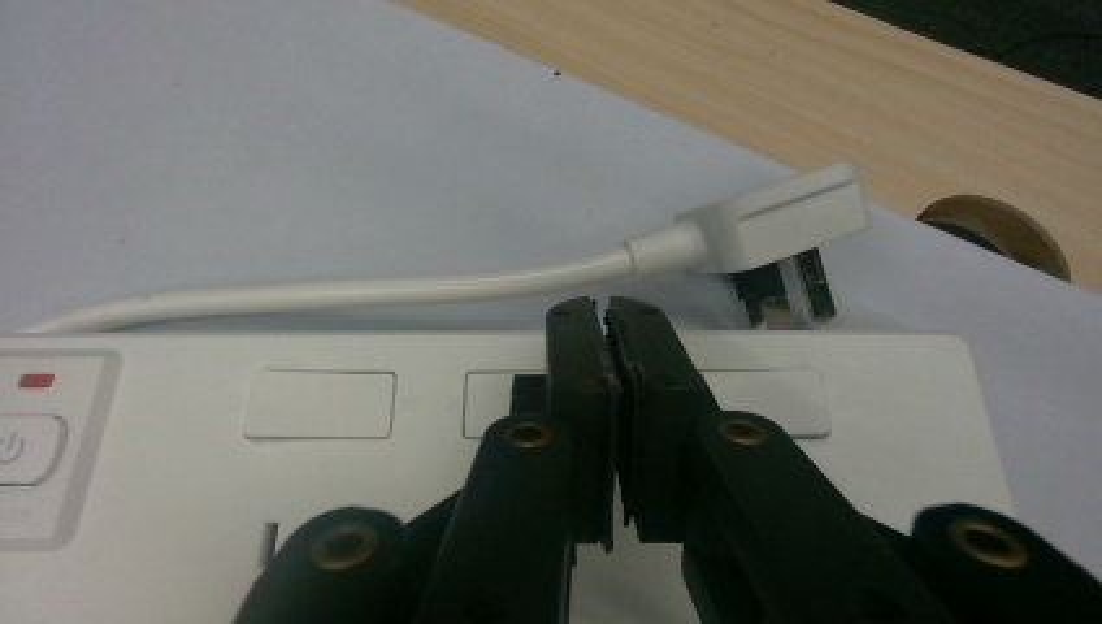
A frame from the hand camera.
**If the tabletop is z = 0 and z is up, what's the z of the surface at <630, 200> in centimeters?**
0.0 cm

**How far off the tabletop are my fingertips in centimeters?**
3.2 cm

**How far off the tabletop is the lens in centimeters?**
13.9 cm

